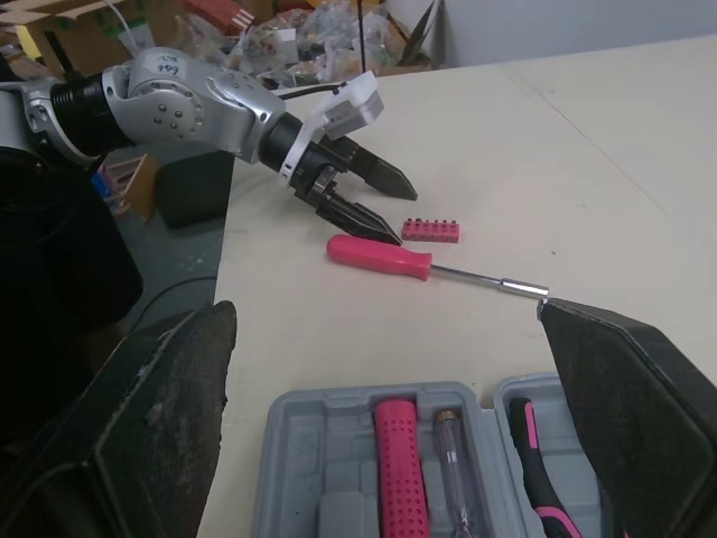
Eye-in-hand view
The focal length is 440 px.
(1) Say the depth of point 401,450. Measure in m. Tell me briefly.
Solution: The distance from the camera to point 401,450 is 0.23 metres.
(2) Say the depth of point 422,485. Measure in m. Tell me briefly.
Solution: The distance from the camera to point 422,485 is 0.22 metres.
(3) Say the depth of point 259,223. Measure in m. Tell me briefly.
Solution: The distance from the camera to point 259,223 is 0.41 metres.
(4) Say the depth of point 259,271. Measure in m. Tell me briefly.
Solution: The distance from the camera to point 259,271 is 0.36 metres.
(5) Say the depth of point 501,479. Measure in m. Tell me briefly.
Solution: The distance from the camera to point 501,479 is 0.21 metres.
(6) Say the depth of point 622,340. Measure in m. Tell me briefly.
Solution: The distance from the camera to point 622,340 is 0.07 metres.
